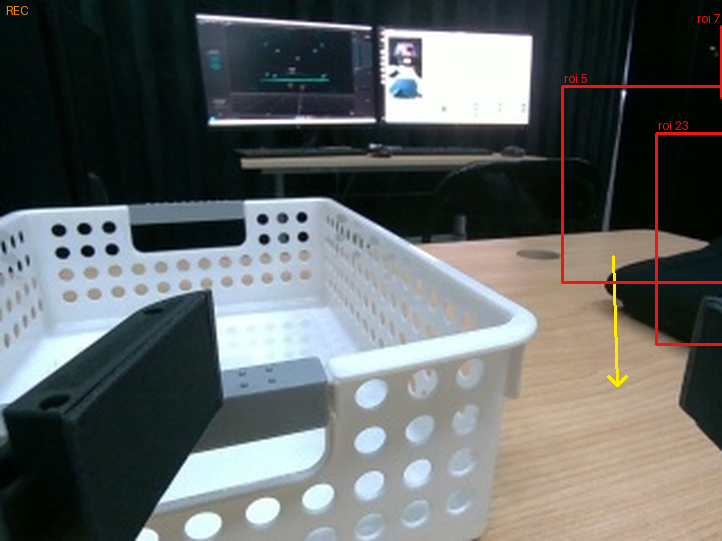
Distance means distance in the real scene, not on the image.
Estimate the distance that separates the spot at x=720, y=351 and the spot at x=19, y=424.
9.5 cm
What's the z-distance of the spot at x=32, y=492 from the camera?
5.5 cm
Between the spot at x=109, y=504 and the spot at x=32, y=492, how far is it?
0.8 cm
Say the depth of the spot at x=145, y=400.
6.7 cm
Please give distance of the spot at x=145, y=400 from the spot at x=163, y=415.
0.5 cm
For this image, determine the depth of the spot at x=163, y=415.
7.1 cm
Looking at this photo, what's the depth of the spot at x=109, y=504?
5.9 cm
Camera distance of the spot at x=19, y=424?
5.5 cm
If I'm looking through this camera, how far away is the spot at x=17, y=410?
5.5 cm
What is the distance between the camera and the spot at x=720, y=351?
7.2 cm
